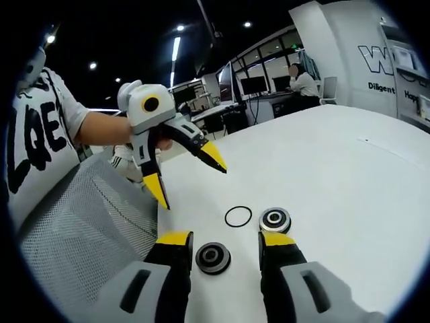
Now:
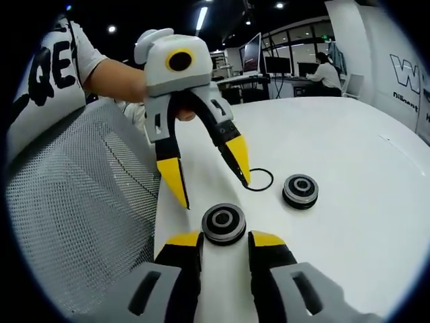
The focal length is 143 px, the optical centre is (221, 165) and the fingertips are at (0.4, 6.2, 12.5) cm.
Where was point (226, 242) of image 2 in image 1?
[216, 271]
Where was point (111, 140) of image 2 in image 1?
[108, 194]
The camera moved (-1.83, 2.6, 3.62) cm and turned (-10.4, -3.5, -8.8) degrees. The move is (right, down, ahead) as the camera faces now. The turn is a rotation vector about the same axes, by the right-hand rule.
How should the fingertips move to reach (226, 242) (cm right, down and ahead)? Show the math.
In image 1: (216, 271)
Lens distortion: too large to triangulate
Depth ≈ 11.8 cm
Right of the camera ≈ 0.5 cm
Down from the camera ≈ 7.0 cm
Offset = (right, down, depth) - fingertips = (0.5, 7.0, 11.8) - (0.4, 6.2, 12.5) = (0.1, 0.8, -0.7) cm
Between the fingers? yes
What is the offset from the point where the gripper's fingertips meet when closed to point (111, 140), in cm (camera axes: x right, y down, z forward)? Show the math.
In image 1: (108, 194)
Lens distortion: too large to triangulate
Depth ≈ 18.4 cm
Right of the camera ≈ -18.3 cm
Down from the camera ≈ -4.1 cm
Offset = (right, down, depth) - fingertips = (-18.3, -4.1, 18.4) - (0.4, 6.2, 12.5) = (-18.7, -10.3, 5.9) cm
Between the fingers? no
